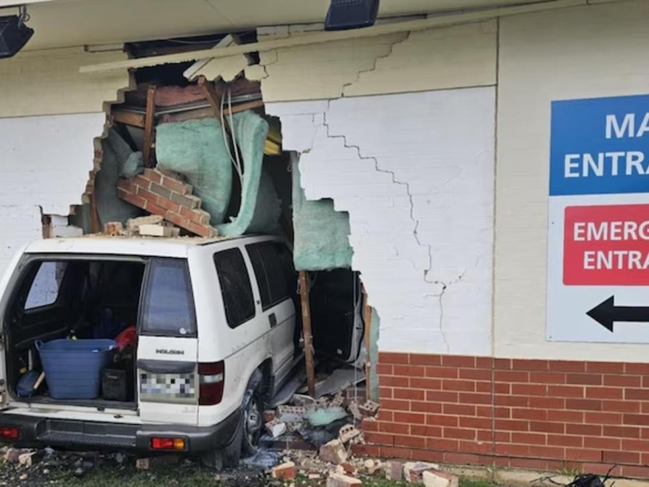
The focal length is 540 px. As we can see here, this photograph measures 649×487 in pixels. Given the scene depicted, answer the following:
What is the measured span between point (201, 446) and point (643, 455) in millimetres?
3198

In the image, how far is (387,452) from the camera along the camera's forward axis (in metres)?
4.34

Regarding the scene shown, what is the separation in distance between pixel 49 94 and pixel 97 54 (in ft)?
1.92

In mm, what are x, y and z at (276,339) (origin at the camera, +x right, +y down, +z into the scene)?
(-442, 893, 4984)

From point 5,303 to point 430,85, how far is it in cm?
357

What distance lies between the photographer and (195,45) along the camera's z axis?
16.1 feet

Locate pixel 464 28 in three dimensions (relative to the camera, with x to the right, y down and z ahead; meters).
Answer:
(1.08, -1.65, 4.11)

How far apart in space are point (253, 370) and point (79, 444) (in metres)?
1.31

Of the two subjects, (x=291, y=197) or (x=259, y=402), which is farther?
(x=291, y=197)

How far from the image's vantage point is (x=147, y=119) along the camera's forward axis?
5.14 meters

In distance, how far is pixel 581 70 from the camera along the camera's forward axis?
12.9 feet

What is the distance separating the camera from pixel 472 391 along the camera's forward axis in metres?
4.18

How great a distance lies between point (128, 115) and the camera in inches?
203

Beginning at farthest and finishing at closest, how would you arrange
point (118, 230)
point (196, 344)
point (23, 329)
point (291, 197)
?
point (291, 197)
point (118, 230)
point (23, 329)
point (196, 344)

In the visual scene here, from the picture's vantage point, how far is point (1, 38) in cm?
399

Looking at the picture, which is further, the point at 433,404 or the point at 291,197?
the point at 291,197

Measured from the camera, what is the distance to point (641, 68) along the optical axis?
3831mm

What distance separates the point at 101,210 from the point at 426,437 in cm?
368

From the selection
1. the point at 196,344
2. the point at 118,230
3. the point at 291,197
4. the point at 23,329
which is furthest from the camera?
the point at 291,197

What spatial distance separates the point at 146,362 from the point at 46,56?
10.6ft

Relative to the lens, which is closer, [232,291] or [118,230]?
[232,291]

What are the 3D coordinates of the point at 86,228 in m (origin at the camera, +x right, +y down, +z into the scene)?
(-2.32, -0.15, 5.27)

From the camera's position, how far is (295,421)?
16.0 feet
